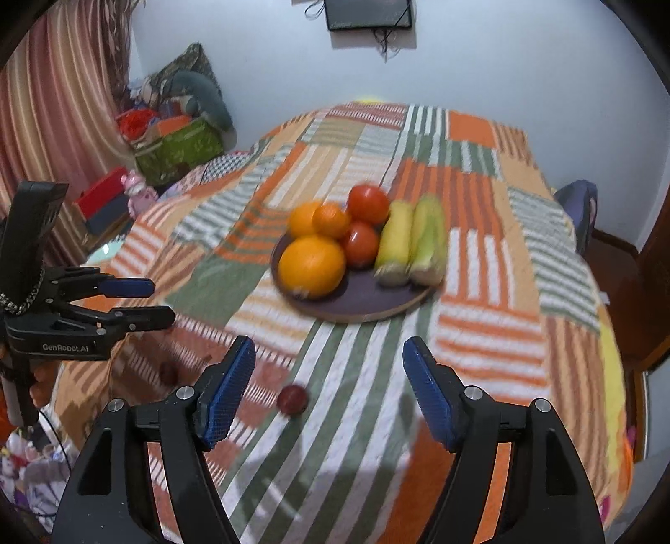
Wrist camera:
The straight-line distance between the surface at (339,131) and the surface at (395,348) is 18.4 in.
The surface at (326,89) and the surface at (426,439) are 57.4 in apart.
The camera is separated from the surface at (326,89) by 43.3 in.
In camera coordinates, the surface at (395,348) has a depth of 7.8 in.
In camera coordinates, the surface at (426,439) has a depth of 5.6 in.
